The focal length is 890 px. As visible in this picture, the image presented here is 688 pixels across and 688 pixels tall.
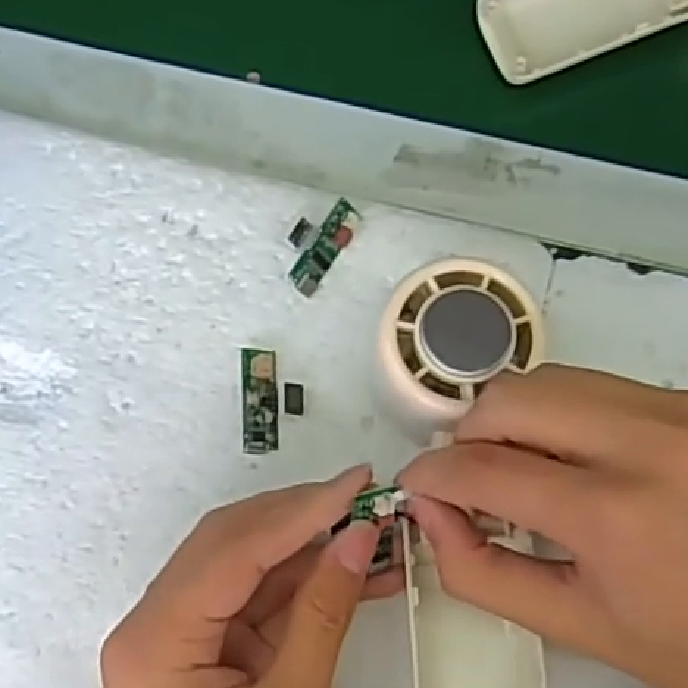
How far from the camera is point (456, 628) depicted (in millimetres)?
294

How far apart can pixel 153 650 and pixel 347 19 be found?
1.279ft

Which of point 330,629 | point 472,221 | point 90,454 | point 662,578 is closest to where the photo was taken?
point 662,578

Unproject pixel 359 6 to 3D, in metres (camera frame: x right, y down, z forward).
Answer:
(0.008, -0.190, 0.516)

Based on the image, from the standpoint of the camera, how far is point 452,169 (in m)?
0.379

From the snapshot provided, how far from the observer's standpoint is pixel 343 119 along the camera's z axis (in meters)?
0.383

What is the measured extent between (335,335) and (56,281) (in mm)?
111

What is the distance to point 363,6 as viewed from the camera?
51.5 centimetres

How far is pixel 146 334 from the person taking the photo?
0.343 metres

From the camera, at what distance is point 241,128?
1.247 ft

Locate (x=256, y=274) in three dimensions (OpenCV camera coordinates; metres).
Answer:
(-0.035, -0.027, 0.350)

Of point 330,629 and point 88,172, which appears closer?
point 330,629

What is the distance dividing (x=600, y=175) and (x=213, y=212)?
0.163 m

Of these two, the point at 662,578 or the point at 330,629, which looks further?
the point at 330,629

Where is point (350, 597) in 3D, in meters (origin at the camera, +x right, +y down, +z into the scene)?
(0.002, 0.081, 0.276)

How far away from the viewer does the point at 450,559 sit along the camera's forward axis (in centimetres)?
26.3

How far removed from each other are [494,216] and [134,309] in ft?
0.506

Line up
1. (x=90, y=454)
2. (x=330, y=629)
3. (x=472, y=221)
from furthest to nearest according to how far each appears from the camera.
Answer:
(x=472, y=221), (x=90, y=454), (x=330, y=629)

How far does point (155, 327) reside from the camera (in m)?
0.343

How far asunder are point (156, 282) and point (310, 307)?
0.061 metres

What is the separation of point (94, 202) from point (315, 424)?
125 millimetres

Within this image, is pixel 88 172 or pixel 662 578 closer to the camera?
pixel 662 578

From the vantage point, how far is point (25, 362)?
13.40 inches
